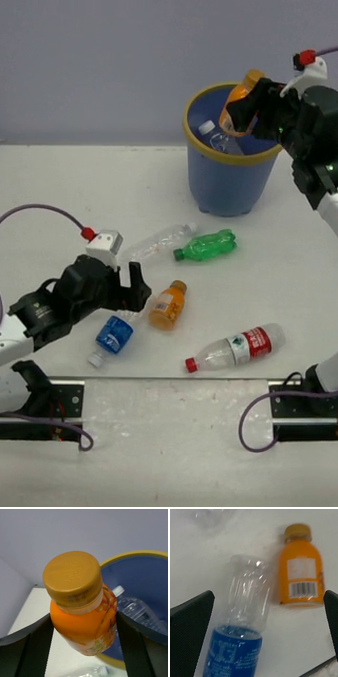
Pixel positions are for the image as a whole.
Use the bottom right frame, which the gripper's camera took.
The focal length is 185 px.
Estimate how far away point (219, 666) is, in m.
0.197
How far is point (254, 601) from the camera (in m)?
0.272
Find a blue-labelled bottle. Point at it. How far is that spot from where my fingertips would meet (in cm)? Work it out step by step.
Where the fingertips would meet: pixel (266, 604), depth ≈ 14.8 cm
Blue-labelled bottle: pixel (238, 638), depth ≈ 20.5 cm
Forward = object depth - fingertip depth = 20.5 - 14.8 = 5.7 cm
Right of the fingertips ≈ -3.4 cm
Down from the fingertips ≈ 4.8 cm
Distance = √(forward² + right² + down²) = √(5.7² + (-3.4)² + 4.8²) = 8.2 cm
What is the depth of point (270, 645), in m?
0.275
